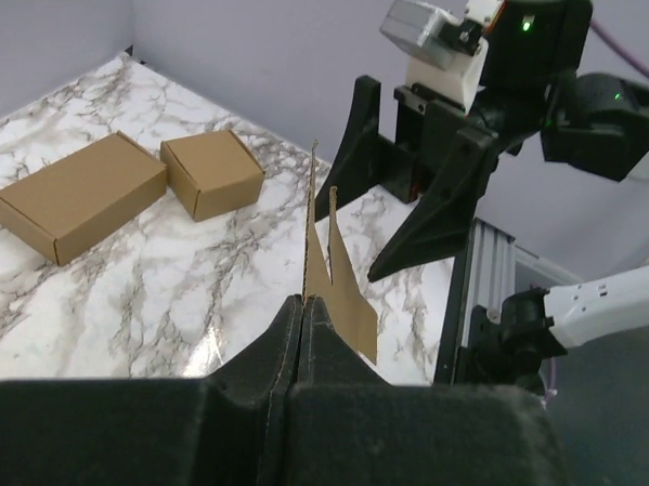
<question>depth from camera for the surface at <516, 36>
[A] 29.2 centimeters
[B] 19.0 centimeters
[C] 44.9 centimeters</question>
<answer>[A]</answer>
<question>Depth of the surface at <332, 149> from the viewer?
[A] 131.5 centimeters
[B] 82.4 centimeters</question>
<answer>[B]</answer>
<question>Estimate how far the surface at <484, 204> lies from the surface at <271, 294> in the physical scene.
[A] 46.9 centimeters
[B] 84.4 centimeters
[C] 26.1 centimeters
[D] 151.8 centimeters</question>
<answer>[A]</answer>
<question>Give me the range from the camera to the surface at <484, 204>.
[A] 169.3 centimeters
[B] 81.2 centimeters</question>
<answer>[B]</answer>
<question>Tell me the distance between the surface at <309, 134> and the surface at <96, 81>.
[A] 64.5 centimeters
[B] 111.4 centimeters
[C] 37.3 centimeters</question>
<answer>[C]</answer>
